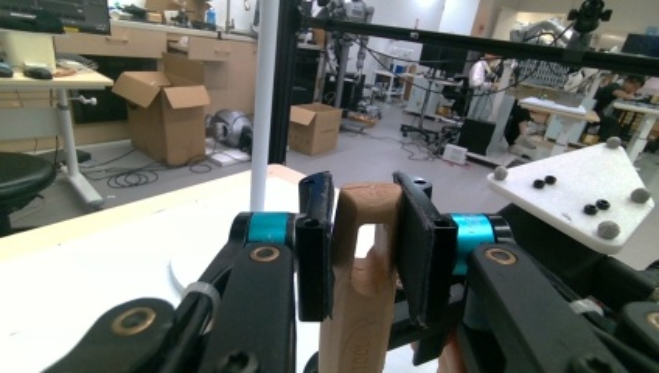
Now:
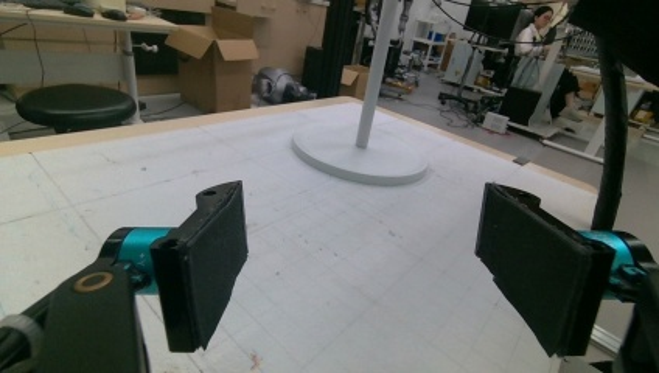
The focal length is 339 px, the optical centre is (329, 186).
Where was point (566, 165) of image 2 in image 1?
hidden
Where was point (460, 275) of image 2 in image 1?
out of view
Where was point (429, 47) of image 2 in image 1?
[391, 79]
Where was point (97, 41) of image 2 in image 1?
[30, 94]
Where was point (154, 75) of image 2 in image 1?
[101, 122]
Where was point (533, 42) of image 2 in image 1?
[485, 75]
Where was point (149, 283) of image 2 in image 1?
on the gripper
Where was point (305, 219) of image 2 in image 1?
out of view
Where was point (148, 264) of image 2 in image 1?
on the gripper
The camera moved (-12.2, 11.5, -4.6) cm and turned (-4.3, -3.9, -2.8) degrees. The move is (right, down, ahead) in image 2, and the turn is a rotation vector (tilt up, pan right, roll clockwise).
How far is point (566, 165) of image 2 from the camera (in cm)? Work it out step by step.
In image 1: hidden, so can't triangulate
Depth by eye ≈ 267.7 cm
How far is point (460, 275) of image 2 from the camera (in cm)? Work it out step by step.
In image 1: out of view, so can't triangulate
Depth by eye ≈ 30.7 cm
